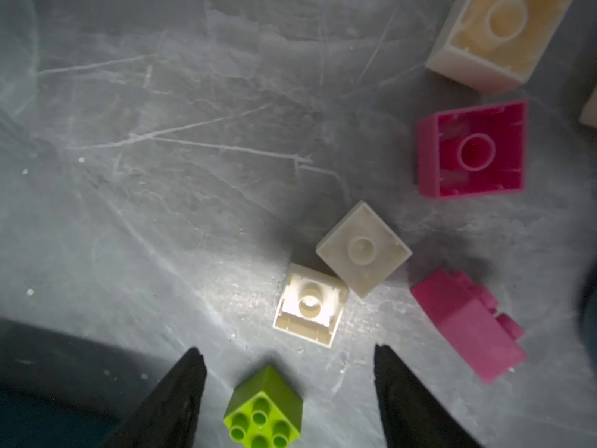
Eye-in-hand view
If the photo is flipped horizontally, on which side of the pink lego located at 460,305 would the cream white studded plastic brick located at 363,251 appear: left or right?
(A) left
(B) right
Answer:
B
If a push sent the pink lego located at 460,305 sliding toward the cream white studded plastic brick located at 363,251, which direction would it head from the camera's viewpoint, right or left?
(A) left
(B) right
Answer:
A
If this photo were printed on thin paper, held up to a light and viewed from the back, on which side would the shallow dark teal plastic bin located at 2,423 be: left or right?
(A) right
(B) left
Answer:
A
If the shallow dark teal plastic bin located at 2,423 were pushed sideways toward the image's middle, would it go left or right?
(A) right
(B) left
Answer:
A
